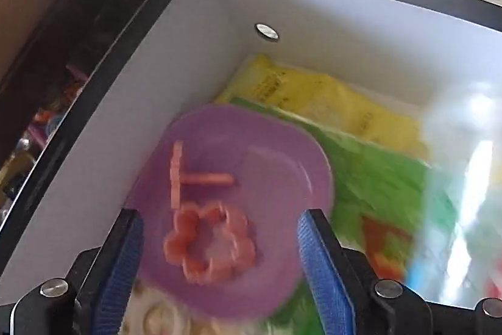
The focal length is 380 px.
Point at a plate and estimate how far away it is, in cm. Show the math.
Position in the image: (278, 151)
Opposite edges: (184, 304), (268, 115)
Span in the image = √((268 - 184)² + (304 - 115)²) = 207 px
True span ≈ 12.5 cm
Distance from the camera = focal length · true span / span in the image = 380 · 12.5 / 207 = 22.9 cm
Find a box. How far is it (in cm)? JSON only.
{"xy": [391, 27], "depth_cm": 17.5}
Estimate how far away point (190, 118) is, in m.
0.25
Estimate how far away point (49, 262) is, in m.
0.20
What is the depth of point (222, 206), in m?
0.21
